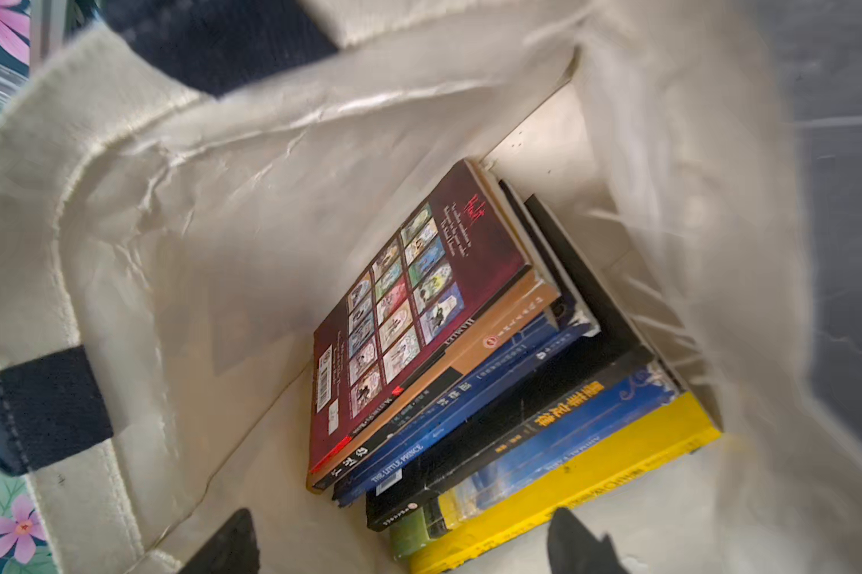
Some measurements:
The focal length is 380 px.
Where's the bag at pixel (x=176, y=220) relative to you, gripper frame, all three ways?
0.096 m left, then 0.045 m up, then 0.108 m forward

Fingertips: closer than 0.08 m to the black book at pixel (x=603, y=358)? Answer yes or no.
no

